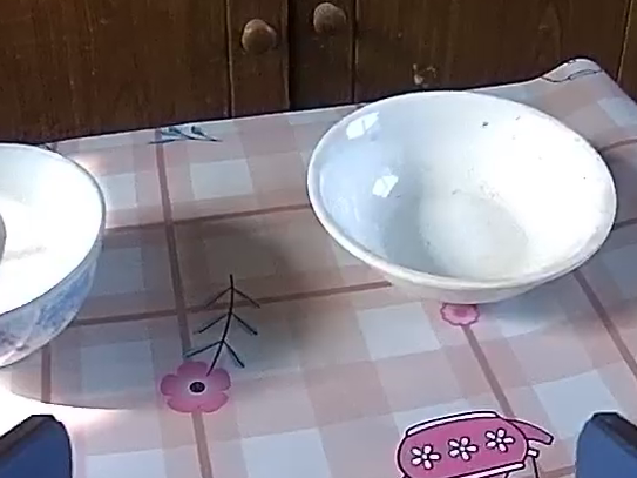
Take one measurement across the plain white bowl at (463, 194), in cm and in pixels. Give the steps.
True size: about 15.1 cm
Edges: (310, 197), (615, 197)
Apparent size = 615 - 310 = 305 px
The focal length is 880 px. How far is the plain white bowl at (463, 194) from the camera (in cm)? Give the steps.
Depth = focal length * true size / apparent size = 880 * 15.1 / 305 = 43.6 cm
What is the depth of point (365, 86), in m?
0.761
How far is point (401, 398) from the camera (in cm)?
38.4
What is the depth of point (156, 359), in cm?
40.0
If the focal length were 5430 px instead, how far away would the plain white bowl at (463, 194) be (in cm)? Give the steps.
Depth = focal length * true size / apparent size = 5430 * 15.1 / 305 = 268.8 cm
